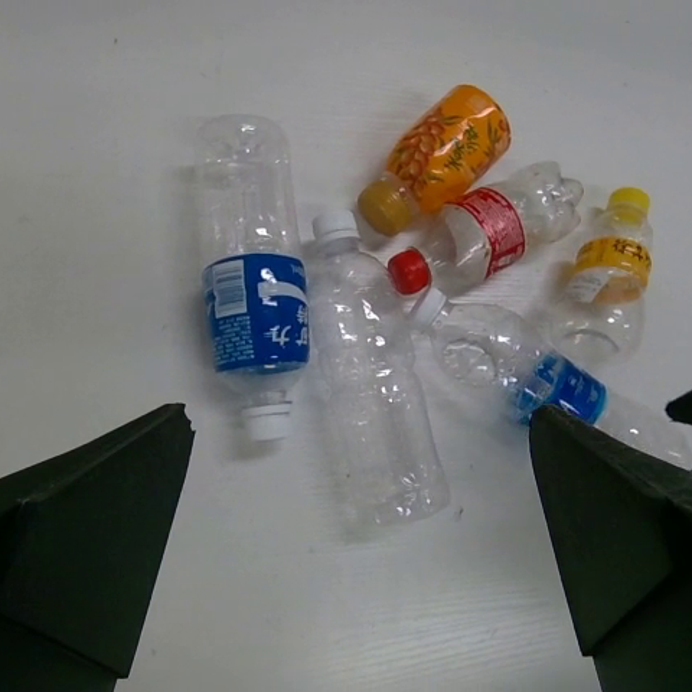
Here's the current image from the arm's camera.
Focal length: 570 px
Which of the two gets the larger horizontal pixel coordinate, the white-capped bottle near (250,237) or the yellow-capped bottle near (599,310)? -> the yellow-capped bottle
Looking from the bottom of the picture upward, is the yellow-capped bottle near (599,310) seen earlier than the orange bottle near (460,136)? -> yes
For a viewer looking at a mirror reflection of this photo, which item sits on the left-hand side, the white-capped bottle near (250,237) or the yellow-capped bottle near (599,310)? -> the yellow-capped bottle
